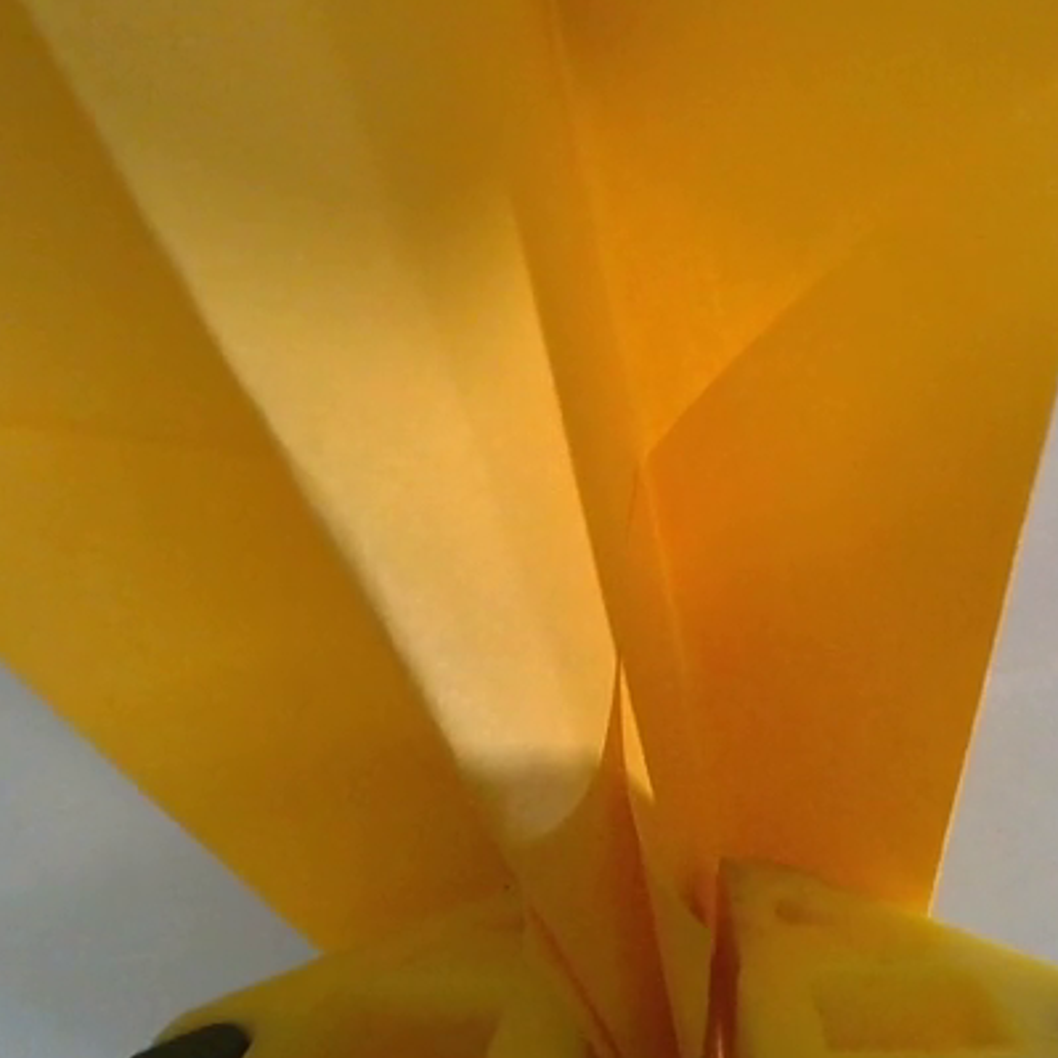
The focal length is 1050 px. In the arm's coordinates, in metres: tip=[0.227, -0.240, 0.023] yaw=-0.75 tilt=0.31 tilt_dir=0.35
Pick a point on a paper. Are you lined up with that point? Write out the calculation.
Paper: at (560, 258)
Going straight down, the gripper lands at: (665, 911)
Offset right in the image ≈ -0.008 m
Offset up in the image ≈ 0.058 m
Image right, in the arm's axes = (cos(yaw), sin(yaw)) = (cos(-0.75), sin(-0.75)) = (0.732, -0.682)
Image up, in the arm's axes = (-sin(yaw), cos(yaw)) = (0.682, 0.732)
Move = offset right × image right + offset up × image up = -0.008 × (0.732, -0.682) + 0.058 × (0.682, 0.732) = (0.034, 0.048) m
New position = tip + move = (0.227, -0.240) + (0.034, 0.048) = (0.261, -0.192) m
Length of the move = √(0.034² + 0.048²) = 0.059 m
Lined up (within 0.02 m)? 0.059 ≥ 0.02, so no
